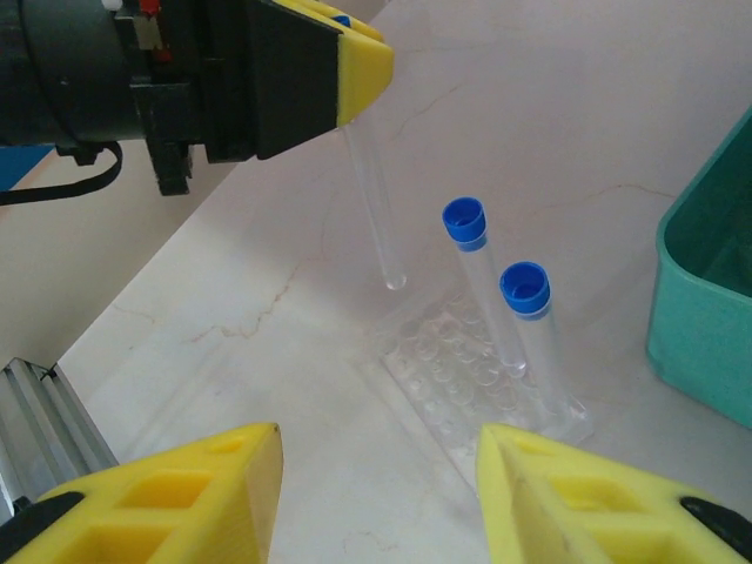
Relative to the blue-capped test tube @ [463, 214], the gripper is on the left.
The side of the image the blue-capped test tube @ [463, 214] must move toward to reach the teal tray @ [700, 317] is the right.
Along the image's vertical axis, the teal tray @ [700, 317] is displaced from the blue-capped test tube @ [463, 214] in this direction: down.
